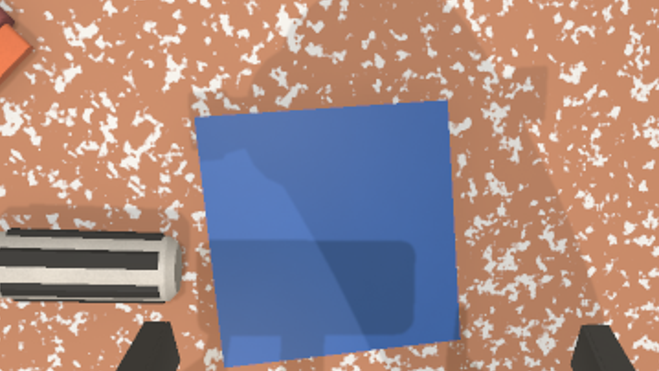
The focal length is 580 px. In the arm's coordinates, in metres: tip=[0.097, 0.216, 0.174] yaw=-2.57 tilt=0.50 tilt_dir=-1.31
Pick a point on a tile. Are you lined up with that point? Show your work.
Tile: pixel (331, 230)
Where the gripper would land: (327, 267)
Error right in the picture ≈ 0.002 m
Error up in the picture ≈ 0.014 m
Picture right, in the arm's axes = (cos(yaw), sin(yaw)) = (cos(-2.57), sin(-2.57)) = (-0.841, -0.541)
Picture up, in the arm's axes = (-sin(yaw), cos(yaw)) = (0.541, -0.841)
Move = error right · picture right + error up · picture up = 0.002 · (-0.841, -0.541) + 0.014 · (0.541, -0.841) = (0.006, -0.013) m
Goal = tip + move = (0.097, 0.216) + (0.006, -0.013) = (0.103, 0.203) m
Length of the move = √(0.006² + (-0.013)²) = 0.014 m
Lined up (within 0.02 m)? 0.014 < 0.02, so yes
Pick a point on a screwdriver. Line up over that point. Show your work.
Screwdriver: pixel (57, 265)
Where the gripper would land: (327, 267)
Error right in the picture ≈ -0.091 m
Error up in the picture ≈ 0.005 m
Picture right, in the arm's axes = (cos(yaw), sin(yaw)) = (cos(-2.57), sin(-2.57)) = (-0.841, -0.541)
Picture up, in the arm's axes = (-sin(yaw), cos(yaw)) = (0.541, -0.841)
Move = error right · picture right + error up · picture up = -0.091 · (-0.841, -0.541) + 0.005 · (0.541, -0.841) = (0.079, 0.045) m
Goal = tip + move = (0.097, 0.216) + (0.079, 0.045) = (0.176, 0.261) m
Length of the move = √(0.079² + 0.045²) = 0.091 m
Lined up to begin with (within 0.02 m)? 0.091 ≥ 0.02, so no
